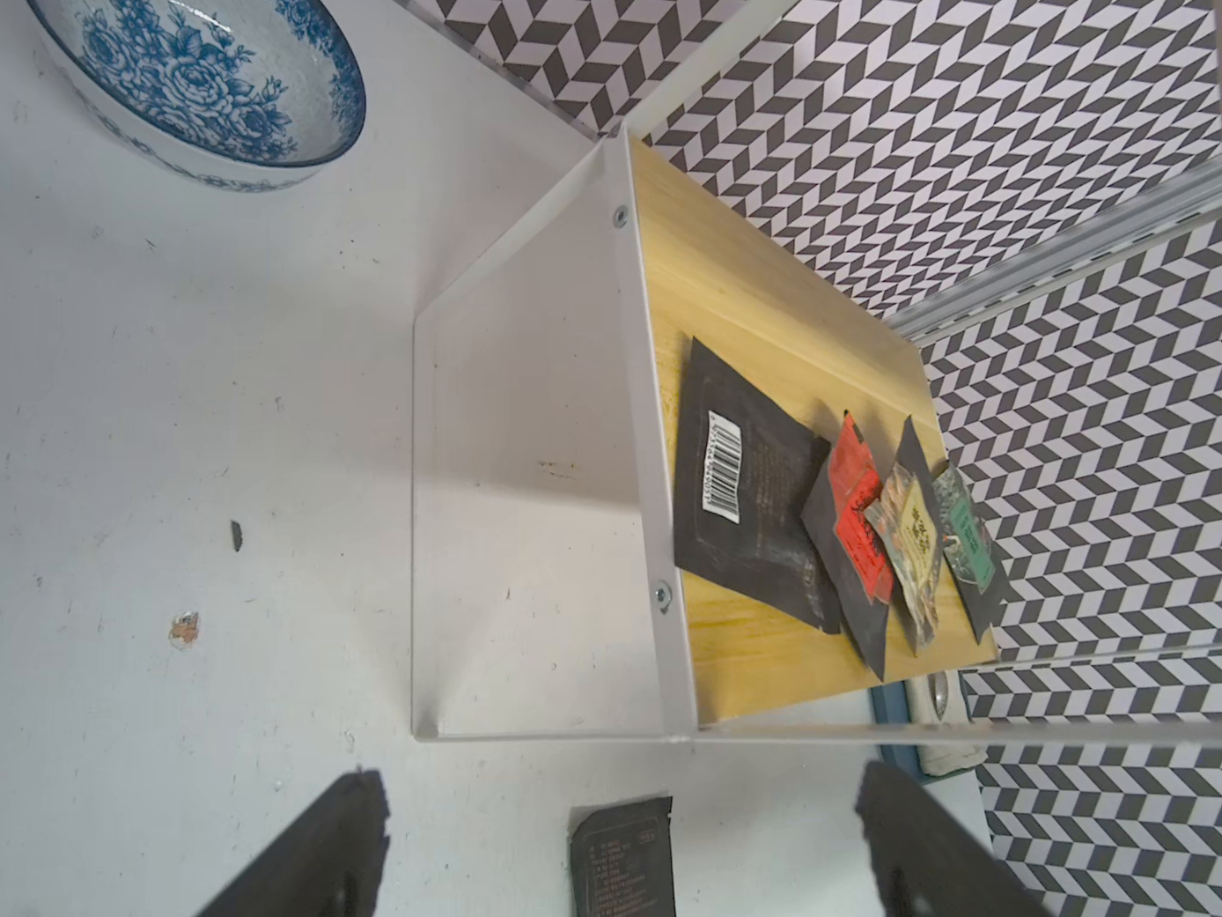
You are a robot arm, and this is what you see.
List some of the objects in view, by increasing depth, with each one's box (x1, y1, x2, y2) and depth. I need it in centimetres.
1. black packet: [674, 339, 841, 634], 20.8 cm
2. red tea packet: [801, 413, 894, 677], 24.1 cm
3. green tea packet: [932, 465, 1009, 640], 35.5 cm

